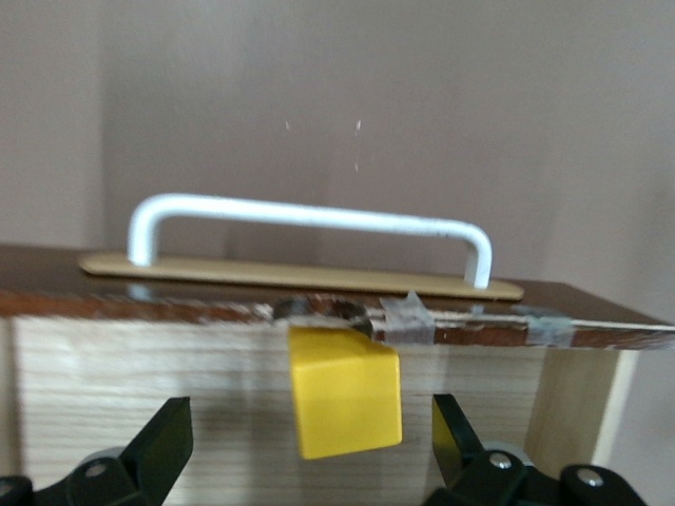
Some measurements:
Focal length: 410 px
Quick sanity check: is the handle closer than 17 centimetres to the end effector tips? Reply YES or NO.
YES

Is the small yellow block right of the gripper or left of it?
Right

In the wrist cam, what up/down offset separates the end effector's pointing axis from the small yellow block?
Up: 1.0 centimetres

